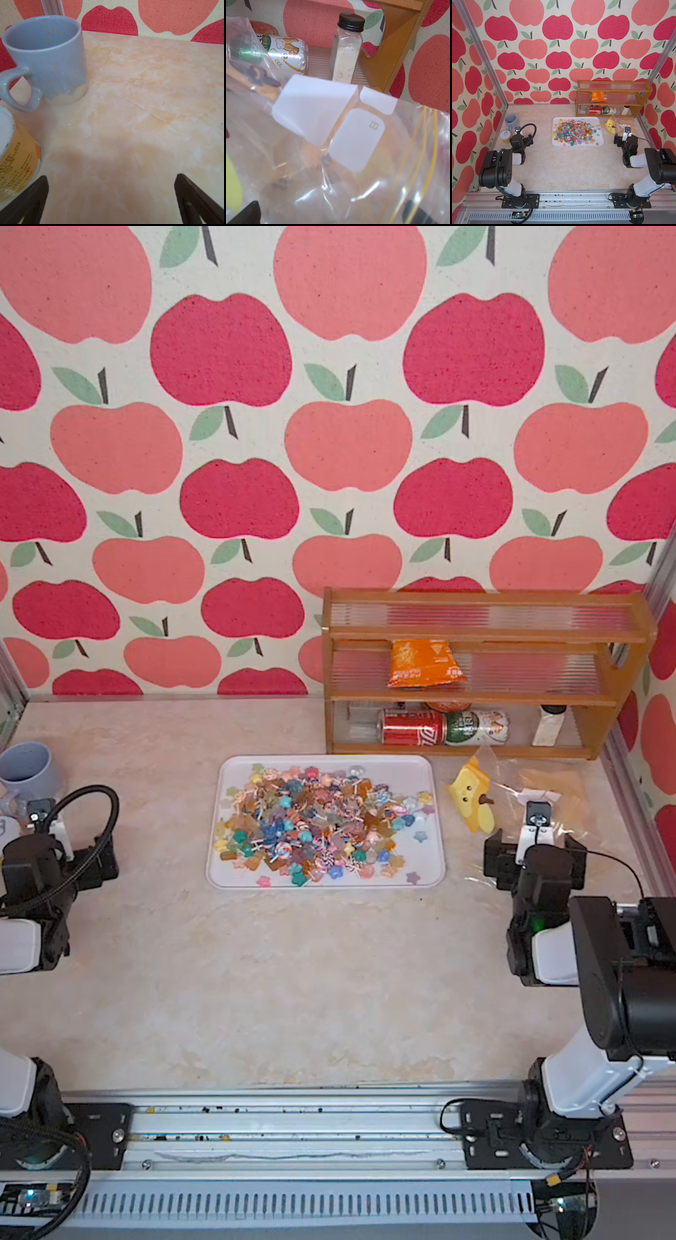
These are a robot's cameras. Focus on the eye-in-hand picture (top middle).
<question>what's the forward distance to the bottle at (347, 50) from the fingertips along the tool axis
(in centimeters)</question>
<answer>21</answer>
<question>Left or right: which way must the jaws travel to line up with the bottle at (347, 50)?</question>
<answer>right</answer>
